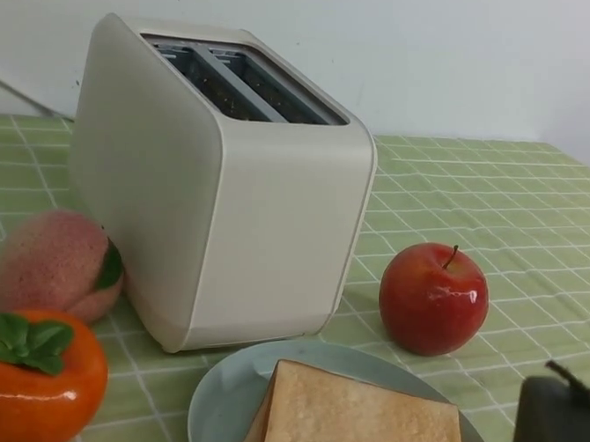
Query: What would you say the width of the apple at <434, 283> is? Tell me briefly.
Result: Around 7.6 cm, I'd say.
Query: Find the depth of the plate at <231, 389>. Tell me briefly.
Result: About 49.2 cm.
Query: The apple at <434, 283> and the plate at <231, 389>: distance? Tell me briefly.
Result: Around 16.1 cm.
